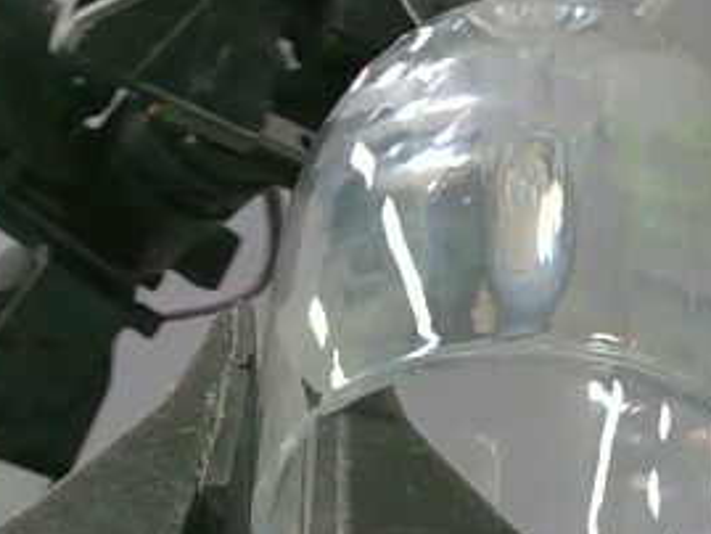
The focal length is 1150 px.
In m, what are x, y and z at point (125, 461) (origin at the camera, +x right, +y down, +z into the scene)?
(-0.019, 0.016, 0.096)

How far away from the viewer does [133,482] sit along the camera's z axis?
0.298 feet

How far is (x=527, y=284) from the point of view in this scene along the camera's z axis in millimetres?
121

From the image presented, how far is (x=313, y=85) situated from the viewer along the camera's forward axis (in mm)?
346

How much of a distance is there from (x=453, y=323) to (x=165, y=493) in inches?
1.62

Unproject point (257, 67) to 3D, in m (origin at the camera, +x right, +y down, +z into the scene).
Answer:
(-0.027, -0.056, 0.317)

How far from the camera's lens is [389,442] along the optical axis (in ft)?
0.331

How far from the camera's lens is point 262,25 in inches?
12.83

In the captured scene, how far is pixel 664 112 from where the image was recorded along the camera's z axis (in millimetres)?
146

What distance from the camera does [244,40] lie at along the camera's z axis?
0.318 metres

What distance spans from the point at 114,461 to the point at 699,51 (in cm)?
80.4

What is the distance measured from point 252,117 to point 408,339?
7.93 inches

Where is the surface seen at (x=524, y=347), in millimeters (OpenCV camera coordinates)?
(17, 8, 117)

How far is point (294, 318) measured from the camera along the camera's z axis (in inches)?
5.27

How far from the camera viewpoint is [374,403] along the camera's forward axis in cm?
11.2
